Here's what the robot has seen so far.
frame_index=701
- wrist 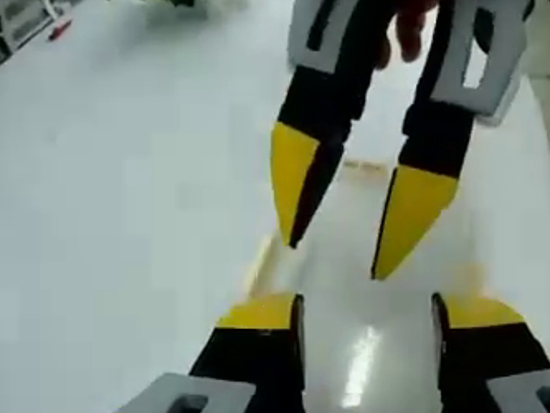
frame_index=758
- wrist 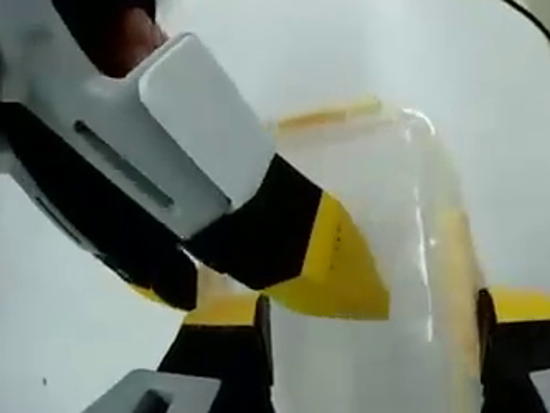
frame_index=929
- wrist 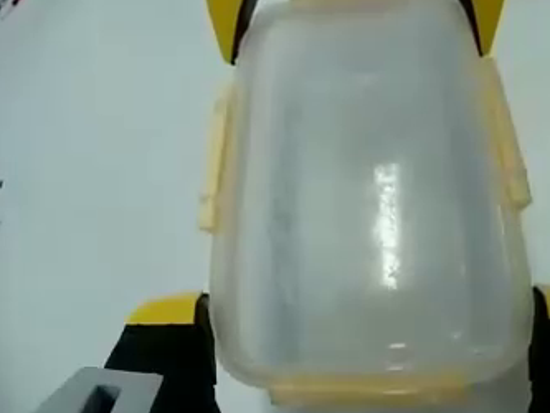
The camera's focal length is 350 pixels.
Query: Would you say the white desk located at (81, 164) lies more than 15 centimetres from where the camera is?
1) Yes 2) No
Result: 1
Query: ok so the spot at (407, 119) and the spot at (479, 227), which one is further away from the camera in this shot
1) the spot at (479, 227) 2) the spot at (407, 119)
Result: 2
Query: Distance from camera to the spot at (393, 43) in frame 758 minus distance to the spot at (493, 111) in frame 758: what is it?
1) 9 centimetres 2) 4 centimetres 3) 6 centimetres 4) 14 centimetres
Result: 3
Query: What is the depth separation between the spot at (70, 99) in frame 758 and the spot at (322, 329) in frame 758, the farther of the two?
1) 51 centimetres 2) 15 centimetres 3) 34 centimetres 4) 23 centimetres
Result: 2
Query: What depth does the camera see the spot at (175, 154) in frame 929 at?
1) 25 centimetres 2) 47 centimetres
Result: 1
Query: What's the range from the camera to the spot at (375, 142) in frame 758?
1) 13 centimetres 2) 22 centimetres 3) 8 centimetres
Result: 2
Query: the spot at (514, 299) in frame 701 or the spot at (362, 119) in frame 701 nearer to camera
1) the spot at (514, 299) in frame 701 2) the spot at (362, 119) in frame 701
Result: 1
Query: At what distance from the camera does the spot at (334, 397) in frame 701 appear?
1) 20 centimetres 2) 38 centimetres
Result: 1
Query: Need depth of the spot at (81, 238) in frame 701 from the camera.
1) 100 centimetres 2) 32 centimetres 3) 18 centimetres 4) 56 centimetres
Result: 2
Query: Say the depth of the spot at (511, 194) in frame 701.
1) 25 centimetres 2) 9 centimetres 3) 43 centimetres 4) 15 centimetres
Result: 1
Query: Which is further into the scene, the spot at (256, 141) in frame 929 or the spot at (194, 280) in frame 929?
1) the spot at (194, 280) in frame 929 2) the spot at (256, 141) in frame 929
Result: 1
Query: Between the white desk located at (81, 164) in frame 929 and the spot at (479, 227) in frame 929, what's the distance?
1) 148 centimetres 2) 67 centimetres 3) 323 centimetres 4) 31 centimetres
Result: 4
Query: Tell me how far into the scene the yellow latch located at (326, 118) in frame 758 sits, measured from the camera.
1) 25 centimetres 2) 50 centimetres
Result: 1
